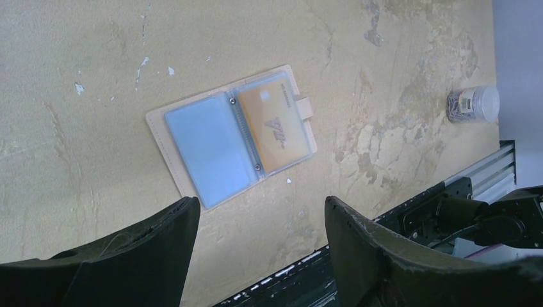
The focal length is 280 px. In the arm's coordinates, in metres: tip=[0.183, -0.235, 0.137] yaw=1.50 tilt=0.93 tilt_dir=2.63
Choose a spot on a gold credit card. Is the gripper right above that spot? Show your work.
Gold credit card: at (266, 100)
Going straight down, the gripper lands at: (202, 181)
Gap right in the image ~ 0.061 m
Gap up in the image ~ 0.077 m
Image right, in the arm's axes = (cos(yaw), sin(yaw)) = (cos(1.50), sin(1.50)) = (0.071, 0.997)
Image up, in the arm's axes = (-sin(yaw), cos(yaw)) = (-0.997, 0.071)
Move = gap right * image right + gap up * image up = 0.061 * (0.071, 0.997) + 0.077 * (-0.997, 0.071) = (-0.072, 0.066) m
New position = tip + move = (0.183, -0.235) + (-0.072, 0.066) = (0.111, -0.169) m
Length of the move = sqrt((-0.072)**2 + 0.066**2) = 0.098 m
Lined up (within 0.02 m)? 0.098 >= 0.02, so no
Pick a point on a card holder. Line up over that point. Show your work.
Card holder: at (232, 133)
Going straight down, the gripper lands at: (202, 181)
Gap right in the image ~ 0.028 m
Gap up in the image ~ 0.044 m
Image right, in the arm's axes = (cos(yaw), sin(yaw)) = (cos(1.50), sin(1.50)) = (0.071, 0.997)
Image up, in the arm's axes = (-sin(yaw), cos(yaw)) = (-0.997, 0.071)
Move = gap right * image right + gap up * image up = 0.028 * (0.071, 0.997) + 0.044 * (-0.997, 0.071) = (-0.042, 0.031) m
New position = tip + move = (0.183, -0.235) + (-0.042, 0.031) = (0.141, -0.204) m
Length of the move = sqrt((-0.042)**2 + 0.031**2) = 0.052 m
Lined up before moving (within 0.02 m)? 0.052 >= 0.02, so no
